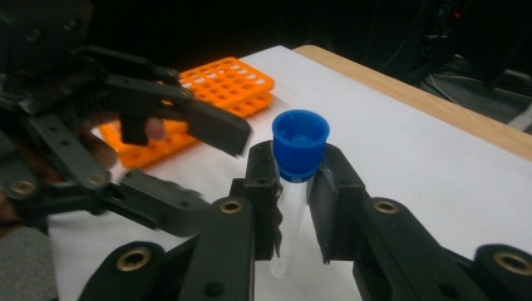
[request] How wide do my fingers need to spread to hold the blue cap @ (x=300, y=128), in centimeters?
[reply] 1.3 centimeters.
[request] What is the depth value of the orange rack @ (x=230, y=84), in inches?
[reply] 16.1 inches.
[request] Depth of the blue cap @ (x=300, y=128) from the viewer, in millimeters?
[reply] 71 millimeters.
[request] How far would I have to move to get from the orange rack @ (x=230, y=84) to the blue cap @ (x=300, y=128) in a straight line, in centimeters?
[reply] 35.5 centimeters.
